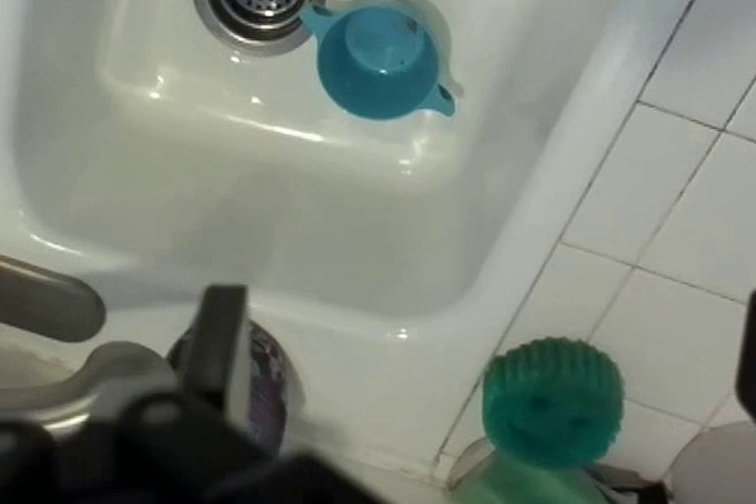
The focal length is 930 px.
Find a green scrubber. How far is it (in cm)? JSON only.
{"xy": [552, 404], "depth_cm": 64.3}
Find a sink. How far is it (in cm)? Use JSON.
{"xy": [246, 215], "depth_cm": 77.0}
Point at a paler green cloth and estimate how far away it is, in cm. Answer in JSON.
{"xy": [537, 494], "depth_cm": 71.2}
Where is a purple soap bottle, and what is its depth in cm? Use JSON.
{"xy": [269, 383], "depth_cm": 67.7}
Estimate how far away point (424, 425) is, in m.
0.728
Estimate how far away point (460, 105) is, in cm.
78.1
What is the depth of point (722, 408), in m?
0.672
